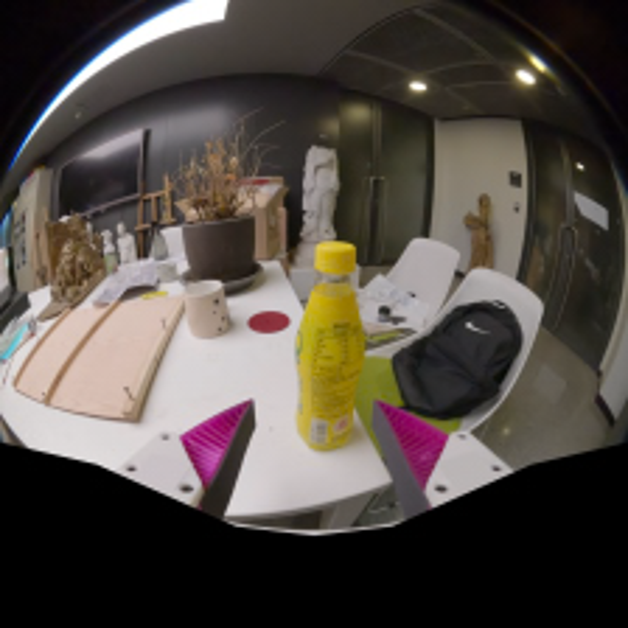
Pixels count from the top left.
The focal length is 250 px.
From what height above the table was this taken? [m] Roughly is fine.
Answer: It's 0.26 metres up.
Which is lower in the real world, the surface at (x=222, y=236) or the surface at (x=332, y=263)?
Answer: The surface at (x=222, y=236) is lower.
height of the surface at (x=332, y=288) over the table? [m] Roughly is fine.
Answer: Its height is 0.19 metres.
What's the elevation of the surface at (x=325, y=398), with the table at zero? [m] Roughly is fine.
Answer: It's 0.09 metres up.
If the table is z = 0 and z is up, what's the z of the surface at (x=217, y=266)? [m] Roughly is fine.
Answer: Its height is 0.08 metres.
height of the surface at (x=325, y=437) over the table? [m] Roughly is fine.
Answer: Its height is 0.03 metres.
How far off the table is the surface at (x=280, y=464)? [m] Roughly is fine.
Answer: Its height is 0.00 metres.
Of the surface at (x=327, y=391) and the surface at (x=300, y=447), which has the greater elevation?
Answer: It's the surface at (x=327, y=391).
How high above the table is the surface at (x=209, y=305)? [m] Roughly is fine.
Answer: Its height is 0.07 metres.
